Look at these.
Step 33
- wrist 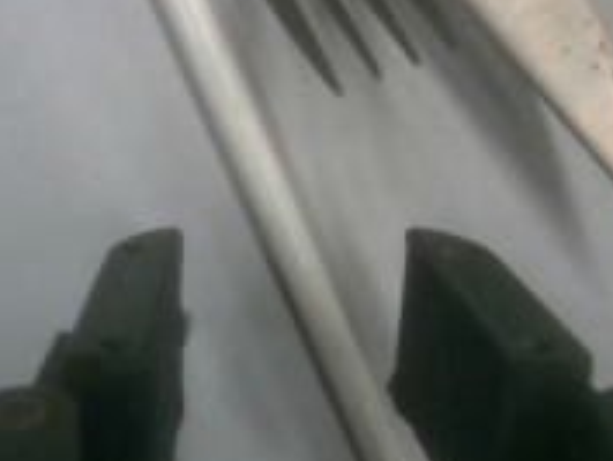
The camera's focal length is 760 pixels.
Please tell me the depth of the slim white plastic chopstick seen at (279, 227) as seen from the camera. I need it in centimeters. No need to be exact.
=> It's 12 centimeters away.
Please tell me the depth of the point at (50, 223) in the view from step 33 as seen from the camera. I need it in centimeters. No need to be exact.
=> Maybe 12 centimeters.
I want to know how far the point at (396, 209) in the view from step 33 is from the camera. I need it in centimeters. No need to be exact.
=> Roughly 13 centimeters.
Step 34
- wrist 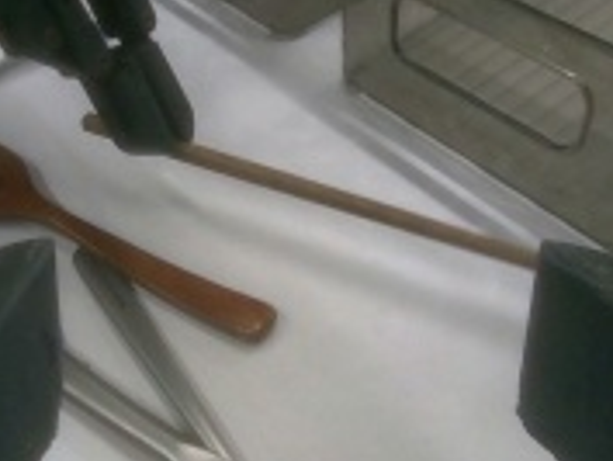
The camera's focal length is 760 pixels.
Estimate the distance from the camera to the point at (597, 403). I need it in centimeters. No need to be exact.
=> I'd estimate 9 centimeters.
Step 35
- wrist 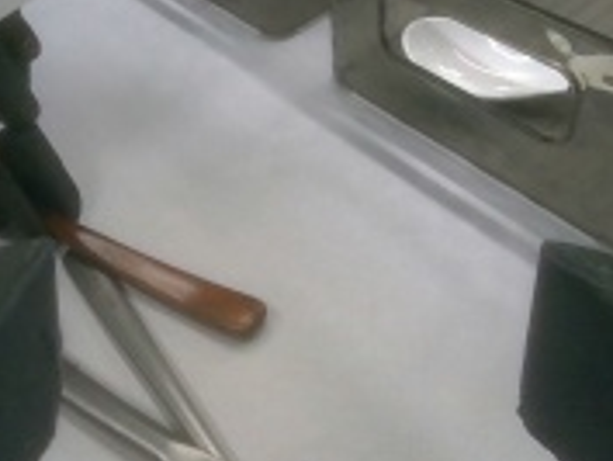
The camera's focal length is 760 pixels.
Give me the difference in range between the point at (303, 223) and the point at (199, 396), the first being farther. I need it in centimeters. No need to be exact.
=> Around 5 centimeters, I think.
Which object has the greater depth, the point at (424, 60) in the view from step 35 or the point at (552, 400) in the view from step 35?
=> Farther: the point at (424, 60) in the view from step 35
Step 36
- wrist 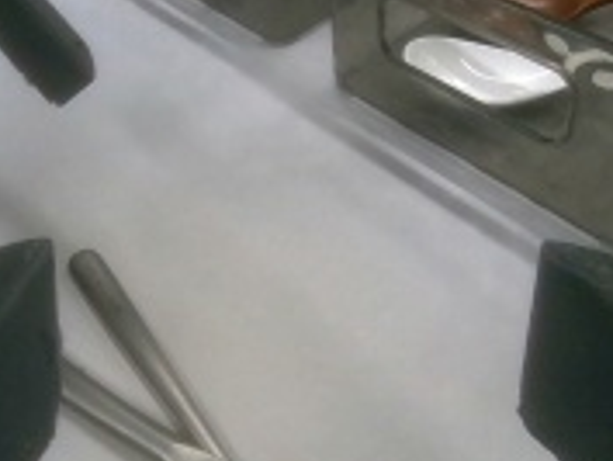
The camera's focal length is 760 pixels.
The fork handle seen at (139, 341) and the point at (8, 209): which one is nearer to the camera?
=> Going with the fork handle seen at (139, 341).
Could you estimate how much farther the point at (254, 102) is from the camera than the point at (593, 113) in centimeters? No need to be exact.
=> Estimated 10 centimeters.
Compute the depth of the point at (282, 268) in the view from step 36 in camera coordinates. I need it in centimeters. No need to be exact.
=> Around 28 centimeters.
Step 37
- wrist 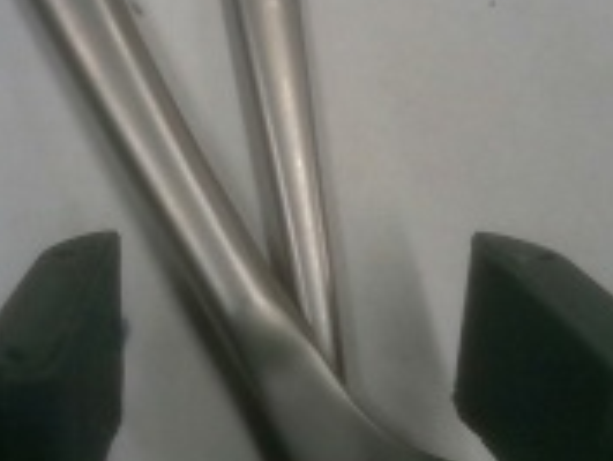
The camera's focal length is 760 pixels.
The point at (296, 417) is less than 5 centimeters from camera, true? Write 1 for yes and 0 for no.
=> 0
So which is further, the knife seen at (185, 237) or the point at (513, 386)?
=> Probably the knife seen at (185, 237).
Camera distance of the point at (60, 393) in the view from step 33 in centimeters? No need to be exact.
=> About 7 centimeters from the camera.
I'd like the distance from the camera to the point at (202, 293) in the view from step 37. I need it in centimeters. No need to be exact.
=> Approximately 11 centimeters.
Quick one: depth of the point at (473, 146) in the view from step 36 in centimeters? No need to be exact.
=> About 30 centimeters from the camera.
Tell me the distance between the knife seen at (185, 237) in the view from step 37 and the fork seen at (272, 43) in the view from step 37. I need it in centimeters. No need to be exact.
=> My estimate is 4 centimeters.
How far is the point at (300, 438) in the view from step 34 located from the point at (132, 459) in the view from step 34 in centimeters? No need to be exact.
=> Looks like 5 centimeters.
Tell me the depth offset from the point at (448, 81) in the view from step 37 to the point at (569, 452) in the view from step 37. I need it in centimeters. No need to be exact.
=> Depth difference is -5 centimeters.
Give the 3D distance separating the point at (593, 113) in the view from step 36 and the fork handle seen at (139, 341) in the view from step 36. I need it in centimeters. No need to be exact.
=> My estimate is 16 centimeters.
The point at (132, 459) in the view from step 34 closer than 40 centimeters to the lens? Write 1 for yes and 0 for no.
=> 1
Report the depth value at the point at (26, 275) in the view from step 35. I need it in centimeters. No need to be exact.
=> Looks like 8 centimeters.
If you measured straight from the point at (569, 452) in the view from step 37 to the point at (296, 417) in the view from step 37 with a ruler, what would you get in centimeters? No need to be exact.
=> About 4 centimeters, straight-line.
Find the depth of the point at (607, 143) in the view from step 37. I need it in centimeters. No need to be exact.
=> I'd say 13 centimeters.
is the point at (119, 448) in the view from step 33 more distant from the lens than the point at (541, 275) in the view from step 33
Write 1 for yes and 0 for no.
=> 0
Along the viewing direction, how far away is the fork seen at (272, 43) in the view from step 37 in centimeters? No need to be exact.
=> Somewhere near 12 centimeters.
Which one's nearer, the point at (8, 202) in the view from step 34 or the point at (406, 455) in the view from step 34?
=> The point at (406, 455) in the view from step 34 is closest.
